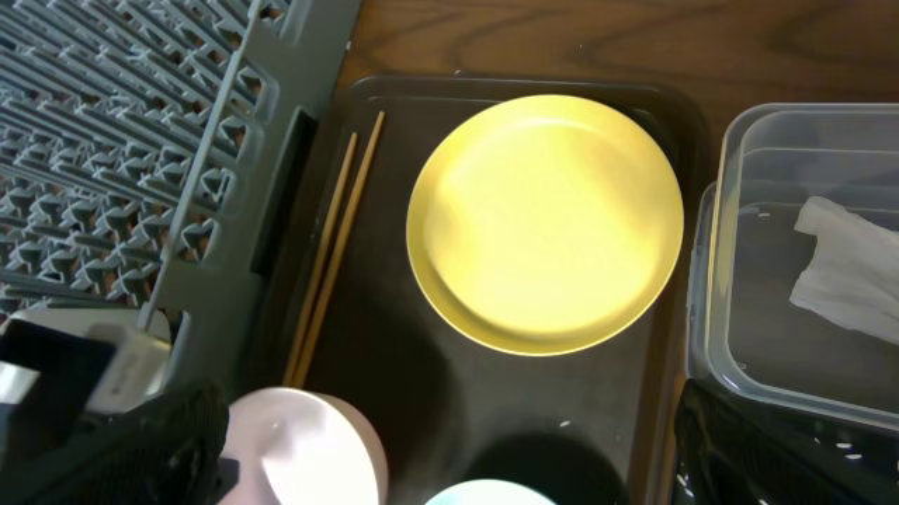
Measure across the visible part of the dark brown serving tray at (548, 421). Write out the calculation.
Actual size ≈ 30.8 cm
Edge pixels: (279, 256), (684, 320)
Size in the image = √((684 - 279)² + (320 - 256)²) = 410 px
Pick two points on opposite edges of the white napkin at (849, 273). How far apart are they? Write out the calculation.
Actual size ≈ 5.8 cm
Edge pixels: (834, 323), (866, 221)
Size in the image = √((866 - 834)² + (323 - 221)²) = 107 px
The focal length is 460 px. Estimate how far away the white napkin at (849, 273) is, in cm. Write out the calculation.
Distance from the camera = focal length · actual size / size in the image = 460 · 5.8 / 107 = 24.9 cm
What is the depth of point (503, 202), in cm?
33.8
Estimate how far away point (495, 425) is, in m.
0.303
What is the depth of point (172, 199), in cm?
41.7
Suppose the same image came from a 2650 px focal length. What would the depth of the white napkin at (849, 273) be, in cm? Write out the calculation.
Distance from the camera = focal length · actual size / size in the image = 2650 · 5.8 / 107 = 143.6 cm
